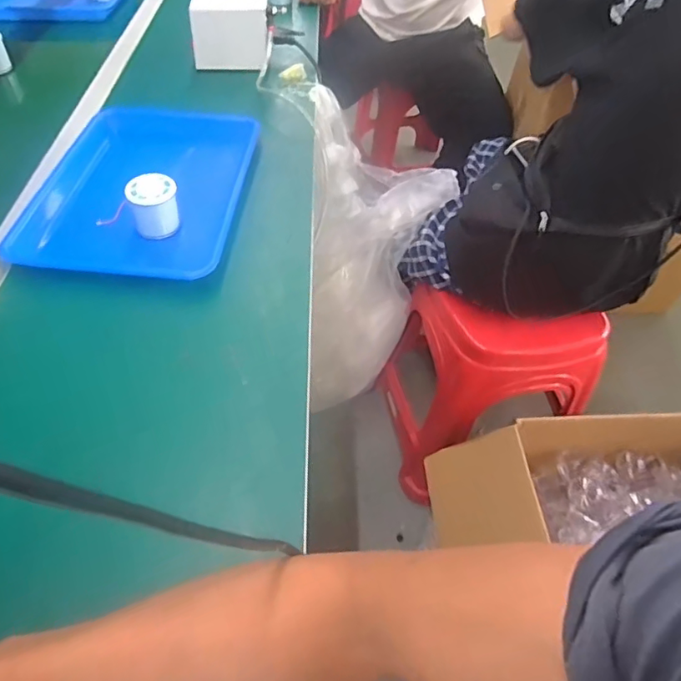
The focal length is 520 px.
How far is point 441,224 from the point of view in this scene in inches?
36.97

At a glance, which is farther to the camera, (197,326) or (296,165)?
(296,165)

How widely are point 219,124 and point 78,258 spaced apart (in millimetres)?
306

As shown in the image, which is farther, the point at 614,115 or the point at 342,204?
the point at 342,204

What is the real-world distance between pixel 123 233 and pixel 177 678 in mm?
476

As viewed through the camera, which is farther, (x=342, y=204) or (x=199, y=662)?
(x=342, y=204)

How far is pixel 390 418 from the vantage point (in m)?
1.263

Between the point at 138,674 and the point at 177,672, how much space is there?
2.3 centimetres

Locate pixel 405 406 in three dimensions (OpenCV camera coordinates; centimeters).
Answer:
(13.0, 13.3, 115.2)

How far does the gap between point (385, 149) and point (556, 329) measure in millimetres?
1037

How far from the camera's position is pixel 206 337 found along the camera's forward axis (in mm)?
537

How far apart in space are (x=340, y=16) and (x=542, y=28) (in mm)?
1636

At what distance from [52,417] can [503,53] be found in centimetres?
145.0

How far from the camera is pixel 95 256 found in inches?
22.83

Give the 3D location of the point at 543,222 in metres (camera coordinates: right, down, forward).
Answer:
(0.281, -0.172, 0.758)

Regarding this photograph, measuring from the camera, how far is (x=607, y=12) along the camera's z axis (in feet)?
2.089

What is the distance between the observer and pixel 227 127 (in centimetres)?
73.9

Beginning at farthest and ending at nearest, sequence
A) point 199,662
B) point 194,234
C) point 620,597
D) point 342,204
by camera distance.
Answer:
point 342,204, point 194,234, point 199,662, point 620,597

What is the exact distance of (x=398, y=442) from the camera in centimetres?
125.6

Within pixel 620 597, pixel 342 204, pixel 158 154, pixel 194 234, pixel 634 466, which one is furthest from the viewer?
pixel 634 466

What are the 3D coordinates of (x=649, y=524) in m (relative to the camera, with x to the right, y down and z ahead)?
(0.117, 0.069, 0.220)

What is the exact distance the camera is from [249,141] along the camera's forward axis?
0.716 metres

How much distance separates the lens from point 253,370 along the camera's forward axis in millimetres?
510
